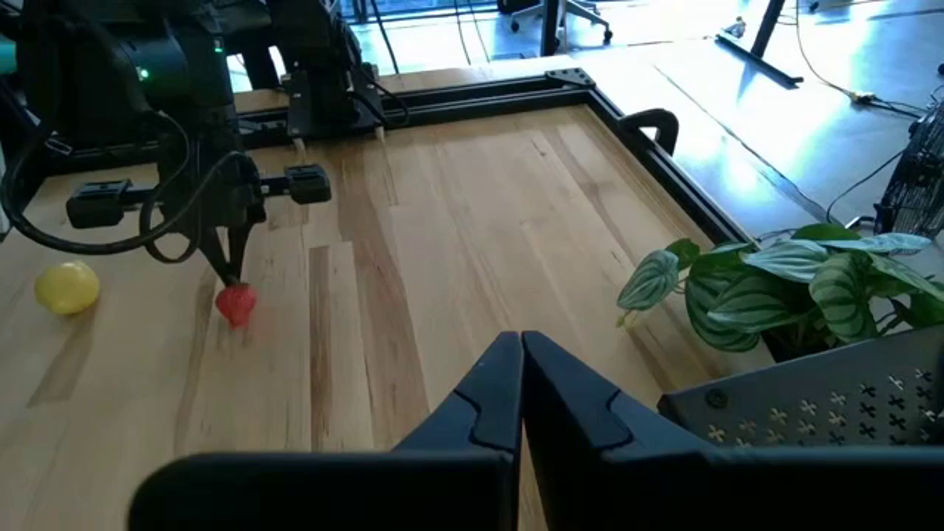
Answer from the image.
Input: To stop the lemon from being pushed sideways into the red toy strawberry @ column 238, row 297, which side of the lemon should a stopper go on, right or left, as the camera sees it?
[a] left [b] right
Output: [b] right
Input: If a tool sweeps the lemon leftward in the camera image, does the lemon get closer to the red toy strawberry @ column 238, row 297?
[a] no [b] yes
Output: [a] no
